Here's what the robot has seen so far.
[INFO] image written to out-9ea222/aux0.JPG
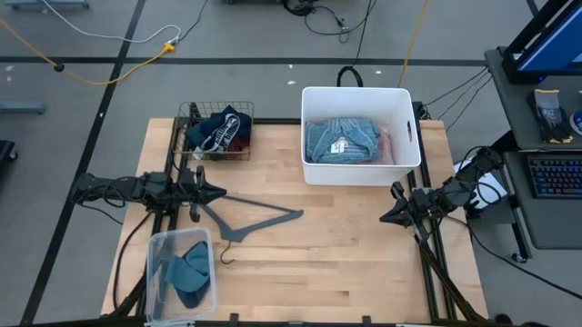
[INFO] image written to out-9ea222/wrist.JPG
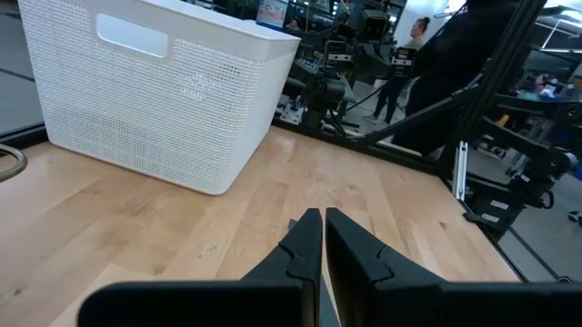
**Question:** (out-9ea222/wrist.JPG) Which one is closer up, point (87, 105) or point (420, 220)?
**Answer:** I'd say point (87, 105).

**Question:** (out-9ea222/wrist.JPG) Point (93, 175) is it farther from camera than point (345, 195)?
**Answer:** no

